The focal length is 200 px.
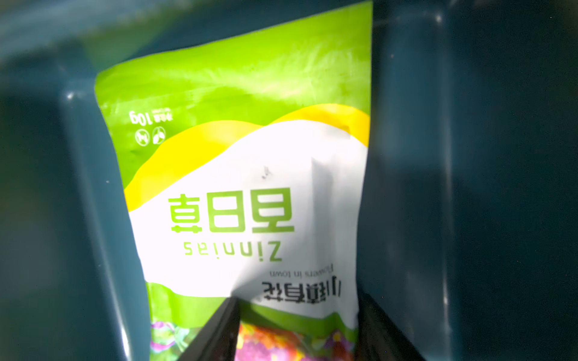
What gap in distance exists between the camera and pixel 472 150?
77 mm

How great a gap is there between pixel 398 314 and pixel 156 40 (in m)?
0.157

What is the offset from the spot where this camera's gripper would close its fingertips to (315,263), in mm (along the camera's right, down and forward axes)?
(9, -23, -16)

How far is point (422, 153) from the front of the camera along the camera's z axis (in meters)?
0.085

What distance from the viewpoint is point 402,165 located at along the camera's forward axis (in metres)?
0.087

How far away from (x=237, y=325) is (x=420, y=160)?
10.4 cm

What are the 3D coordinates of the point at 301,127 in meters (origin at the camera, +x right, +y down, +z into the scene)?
(0.004, -0.020, 0.076)

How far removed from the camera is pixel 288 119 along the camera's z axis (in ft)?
0.250

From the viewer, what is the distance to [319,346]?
8.3cm

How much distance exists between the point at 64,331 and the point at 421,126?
0.190 m

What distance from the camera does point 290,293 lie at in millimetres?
81

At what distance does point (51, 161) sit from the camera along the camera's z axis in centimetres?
9.8

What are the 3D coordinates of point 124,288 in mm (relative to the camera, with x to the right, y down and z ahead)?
(-96, 55, 116)

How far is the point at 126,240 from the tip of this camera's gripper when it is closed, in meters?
0.094

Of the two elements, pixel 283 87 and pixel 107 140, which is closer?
pixel 283 87

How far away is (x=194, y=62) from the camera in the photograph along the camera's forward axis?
0.078m

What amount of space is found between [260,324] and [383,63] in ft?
0.370

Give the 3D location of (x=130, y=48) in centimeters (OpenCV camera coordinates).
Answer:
(-7.2, -5.7, 9.0)

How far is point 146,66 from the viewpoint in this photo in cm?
8.3

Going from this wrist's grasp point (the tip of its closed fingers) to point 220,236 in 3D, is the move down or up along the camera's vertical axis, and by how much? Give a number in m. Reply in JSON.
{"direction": "up", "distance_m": 0.031}

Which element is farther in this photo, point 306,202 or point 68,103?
point 68,103

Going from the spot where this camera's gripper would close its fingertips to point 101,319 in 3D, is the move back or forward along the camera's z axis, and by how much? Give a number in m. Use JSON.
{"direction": "forward", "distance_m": 0.019}

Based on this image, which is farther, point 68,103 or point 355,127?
point 68,103

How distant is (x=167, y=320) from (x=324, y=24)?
0.134 m

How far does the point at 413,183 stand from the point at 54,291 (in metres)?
0.174
